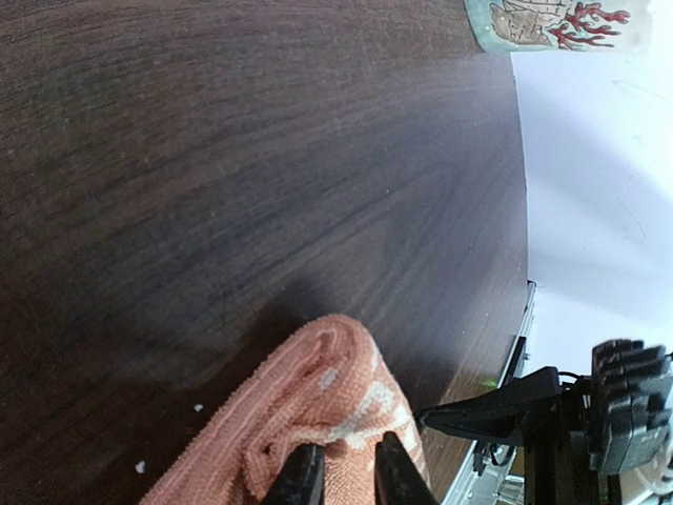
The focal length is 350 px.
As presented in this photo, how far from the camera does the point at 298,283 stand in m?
0.103

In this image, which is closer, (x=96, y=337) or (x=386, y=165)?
(x=96, y=337)

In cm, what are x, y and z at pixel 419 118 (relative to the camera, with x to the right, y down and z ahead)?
(3.4, -6.8, 15.4)

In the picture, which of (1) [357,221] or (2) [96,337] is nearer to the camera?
(2) [96,337]

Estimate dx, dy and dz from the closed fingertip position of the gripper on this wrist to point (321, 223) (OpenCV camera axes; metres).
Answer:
(-0.009, -0.065, 0.015)

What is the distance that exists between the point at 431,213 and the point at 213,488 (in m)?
0.150

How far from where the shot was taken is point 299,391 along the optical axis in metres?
0.082

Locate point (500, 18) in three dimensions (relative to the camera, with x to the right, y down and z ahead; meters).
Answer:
(0.112, -0.177, 0.197)

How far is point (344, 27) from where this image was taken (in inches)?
4.19

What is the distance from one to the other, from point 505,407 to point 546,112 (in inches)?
15.39

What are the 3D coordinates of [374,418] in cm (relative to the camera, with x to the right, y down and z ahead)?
(0.8, 4.2, 9.0)

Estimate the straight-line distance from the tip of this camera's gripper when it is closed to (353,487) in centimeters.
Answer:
1.6

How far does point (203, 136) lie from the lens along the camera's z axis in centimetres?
7.3

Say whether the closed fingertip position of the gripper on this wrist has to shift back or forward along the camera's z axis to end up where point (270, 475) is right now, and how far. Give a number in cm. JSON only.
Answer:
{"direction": "back", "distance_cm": 2.4}

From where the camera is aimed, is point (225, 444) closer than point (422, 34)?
Yes

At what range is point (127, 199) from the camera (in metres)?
0.061

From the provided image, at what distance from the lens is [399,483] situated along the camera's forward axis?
0.065 m

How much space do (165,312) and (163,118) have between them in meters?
0.042

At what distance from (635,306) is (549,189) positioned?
24.5 centimetres

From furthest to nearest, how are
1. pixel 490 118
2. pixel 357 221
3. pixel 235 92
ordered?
pixel 490 118 → pixel 357 221 → pixel 235 92

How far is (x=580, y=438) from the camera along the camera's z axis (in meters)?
0.128

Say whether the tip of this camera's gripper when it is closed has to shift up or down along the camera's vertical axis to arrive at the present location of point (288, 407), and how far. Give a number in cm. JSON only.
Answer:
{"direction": "up", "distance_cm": 1.8}

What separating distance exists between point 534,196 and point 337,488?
0.475 meters

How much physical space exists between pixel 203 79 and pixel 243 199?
3.1 centimetres

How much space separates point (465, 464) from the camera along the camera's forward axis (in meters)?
0.312

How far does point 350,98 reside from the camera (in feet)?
0.371

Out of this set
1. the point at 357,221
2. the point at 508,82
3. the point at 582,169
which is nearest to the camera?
the point at 357,221
